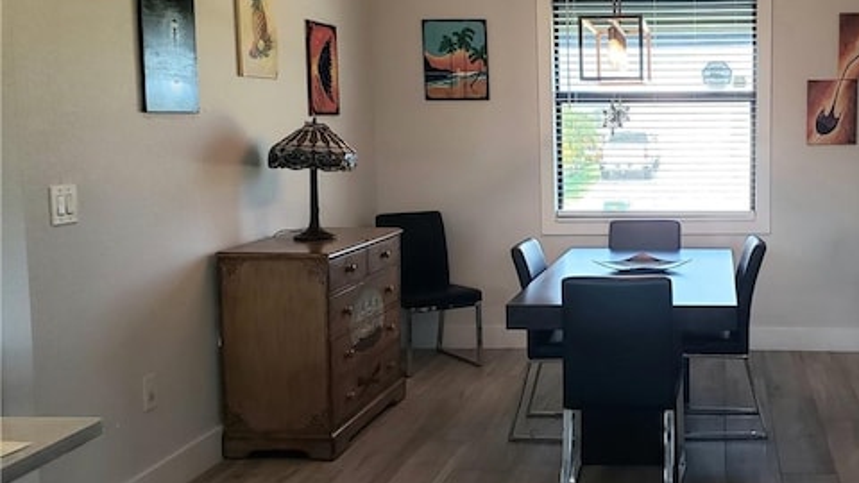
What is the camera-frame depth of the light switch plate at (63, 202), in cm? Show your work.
Edges: (63, 184), (63, 225)
Physical span across the line of sight ~ 13.3 cm
Span in pixels = 225 - 184 = 41 px
Focal length ~ 950 px
Distance = focal length * physical span / span in pixels = 950 * 13.3 / 41 = 308.2 cm
